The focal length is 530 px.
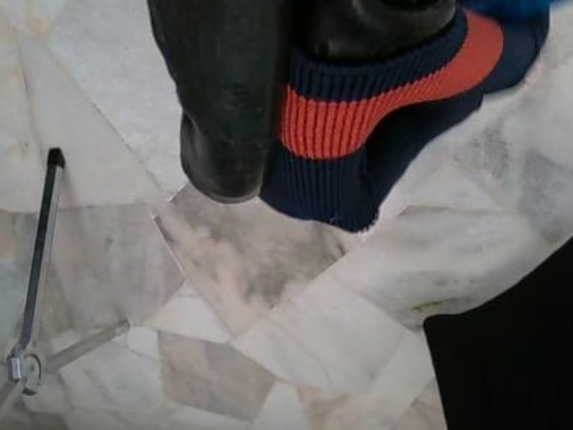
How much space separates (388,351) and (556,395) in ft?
1.580

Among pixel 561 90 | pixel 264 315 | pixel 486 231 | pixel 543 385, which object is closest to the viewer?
pixel 543 385

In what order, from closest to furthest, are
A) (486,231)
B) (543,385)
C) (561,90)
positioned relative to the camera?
(543,385) < (561,90) < (486,231)

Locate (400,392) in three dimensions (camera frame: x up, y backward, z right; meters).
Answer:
(-0.388, -1.170, 0.248)

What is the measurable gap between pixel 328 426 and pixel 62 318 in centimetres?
66.0

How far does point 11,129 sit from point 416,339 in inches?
33.65

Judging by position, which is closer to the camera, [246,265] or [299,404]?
[246,265]

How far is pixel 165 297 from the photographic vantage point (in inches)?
42.48

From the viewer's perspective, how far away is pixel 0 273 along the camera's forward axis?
1.084 metres

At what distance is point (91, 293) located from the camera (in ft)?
3.582

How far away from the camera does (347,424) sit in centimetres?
125.0

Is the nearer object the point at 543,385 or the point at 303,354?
the point at 543,385

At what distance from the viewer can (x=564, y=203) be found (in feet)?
2.913

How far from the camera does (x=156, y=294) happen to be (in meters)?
1.077

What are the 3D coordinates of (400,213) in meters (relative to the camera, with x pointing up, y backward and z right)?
(0.003, -0.921, 0.194)

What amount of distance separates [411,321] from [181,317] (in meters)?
0.466

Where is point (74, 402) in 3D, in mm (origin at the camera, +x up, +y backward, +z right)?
(-472, -1305, -532)

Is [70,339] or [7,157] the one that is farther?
[70,339]

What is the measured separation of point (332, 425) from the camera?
4.129 ft

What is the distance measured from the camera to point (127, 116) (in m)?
0.867

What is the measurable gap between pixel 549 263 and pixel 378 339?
39.5 centimetres

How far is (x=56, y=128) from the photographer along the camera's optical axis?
2.921ft

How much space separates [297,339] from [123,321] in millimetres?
375
